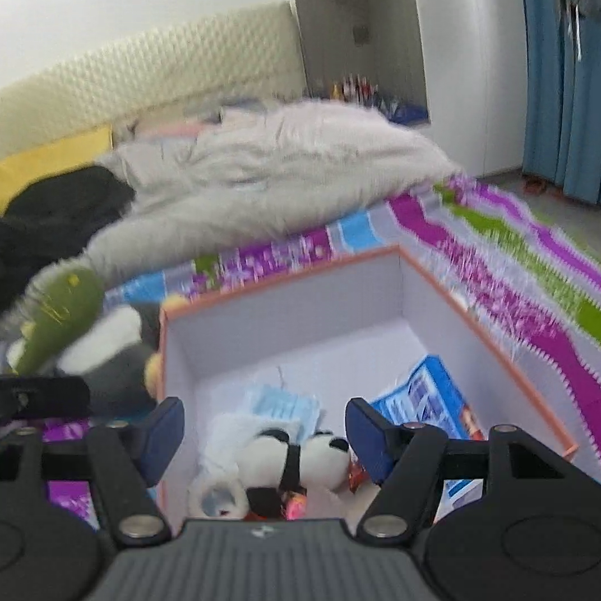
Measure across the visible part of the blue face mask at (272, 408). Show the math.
Real span: about 8.6 cm
Edge pixels: (244, 399), (317, 424)
Apparent span = sqrt((317 - 244)^2 + (424 - 399)^2) = 77 px
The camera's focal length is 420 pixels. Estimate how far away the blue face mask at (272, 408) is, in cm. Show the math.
Depth = focal length * real span / apparent span = 420 * 8.6 / 77 = 46.9 cm
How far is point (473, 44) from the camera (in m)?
1.488
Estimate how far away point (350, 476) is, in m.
0.349
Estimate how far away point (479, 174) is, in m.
1.917
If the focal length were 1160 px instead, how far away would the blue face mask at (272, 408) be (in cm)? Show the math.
Depth = focal length * real span / apparent span = 1160 * 8.6 / 77 = 129.6 cm
